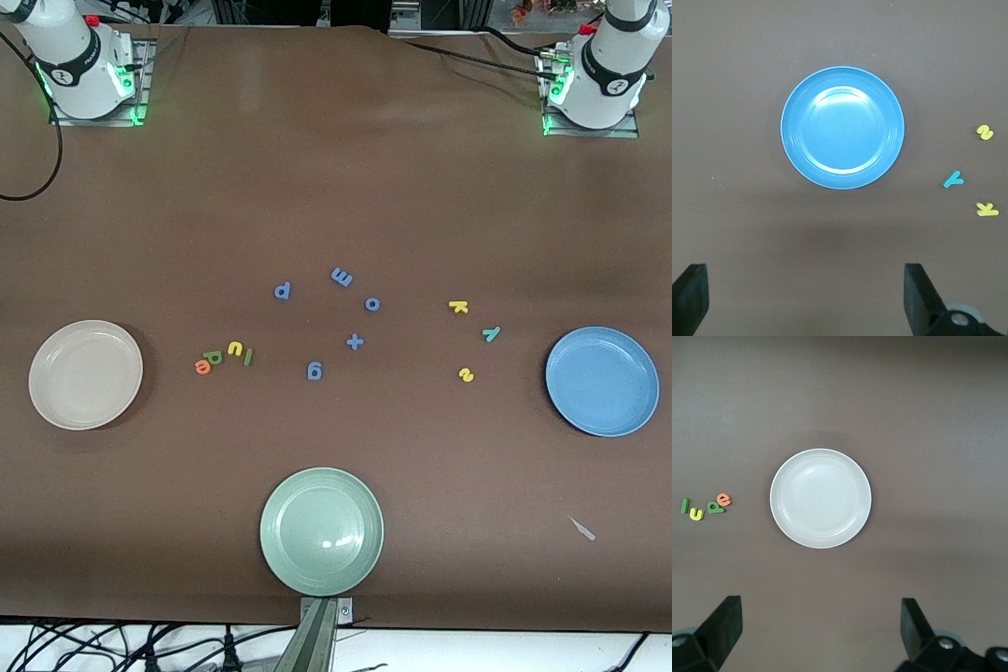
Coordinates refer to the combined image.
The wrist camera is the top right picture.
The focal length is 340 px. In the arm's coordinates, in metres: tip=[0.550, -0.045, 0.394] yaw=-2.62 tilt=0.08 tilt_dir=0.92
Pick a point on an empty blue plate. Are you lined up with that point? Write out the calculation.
Empty blue plate: pixel (843, 127)
Going straight down, the gripper lands at: (838, 154)
Error right in the image ≈ 0.008 m
Error up in the image ≈ 0.044 m
Image right, in the arm's axes = (cos(yaw), sin(yaw)) = (cos(-2.62), sin(-2.62)) = (-0.867, -0.498)
Image up, in the arm's axes = (-sin(yaw), cos(yaw)) = (0.498, -0.867)
Move = error right · image right + error up · image up = 0.008 · (-0.867, -0.498) + 0.044 · (0.498, -0.867) = (0.015, -0.042) m
New position = tip + move = (0.550, -0.045) + (0.015, -0.042) = (0.565, -0.087) m
Length of the move = √(0.015² + (-0.042)²) = 0.045 m
Lined up (within 0.02 m)? 0.045 ≥ 0.02, so no
